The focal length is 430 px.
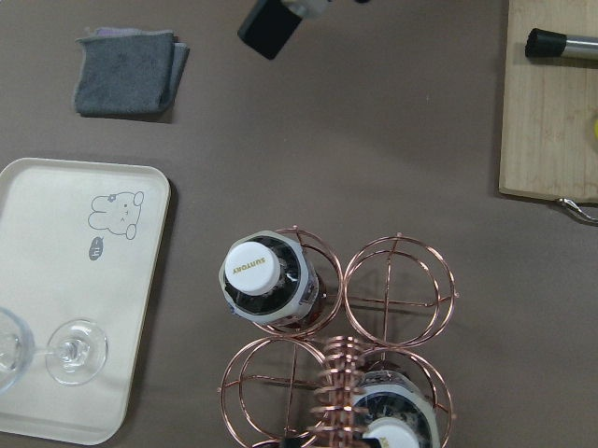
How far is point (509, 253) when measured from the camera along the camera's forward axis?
471 mm

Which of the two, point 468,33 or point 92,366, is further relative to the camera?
point 468,33

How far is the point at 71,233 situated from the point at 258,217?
0.225 metres

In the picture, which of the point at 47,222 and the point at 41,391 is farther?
the point at 47,222

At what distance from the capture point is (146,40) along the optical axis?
57.5cm

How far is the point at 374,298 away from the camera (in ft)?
1.543

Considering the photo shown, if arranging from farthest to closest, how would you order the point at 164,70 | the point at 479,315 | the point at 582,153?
the point at 164,70, the point at 582,153, the point at 479,315

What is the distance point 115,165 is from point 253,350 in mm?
281

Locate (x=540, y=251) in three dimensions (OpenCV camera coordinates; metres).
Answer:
(0.260, 0.027, 0.468)

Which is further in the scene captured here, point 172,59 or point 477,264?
point 172,59

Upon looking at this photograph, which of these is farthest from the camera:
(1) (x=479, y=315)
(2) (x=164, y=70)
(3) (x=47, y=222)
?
(2) (x=164, y=70)

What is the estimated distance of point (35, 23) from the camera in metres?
0.612

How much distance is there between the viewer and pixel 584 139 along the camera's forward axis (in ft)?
1.610

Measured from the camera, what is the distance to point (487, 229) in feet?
1.574

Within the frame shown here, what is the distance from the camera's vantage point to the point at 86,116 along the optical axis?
0.562m

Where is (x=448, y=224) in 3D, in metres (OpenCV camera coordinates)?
(0.167, -0.002, 0.485)

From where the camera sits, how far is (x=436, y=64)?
1.773 ft

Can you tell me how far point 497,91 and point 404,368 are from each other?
0.343 meters

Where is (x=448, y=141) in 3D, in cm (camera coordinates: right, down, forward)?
(17.6, -10.0, 51.2)

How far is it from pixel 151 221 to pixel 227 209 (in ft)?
0.299

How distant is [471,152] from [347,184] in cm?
14.9

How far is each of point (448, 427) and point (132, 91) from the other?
53.3 centimetres

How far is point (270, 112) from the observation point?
0.542 metres
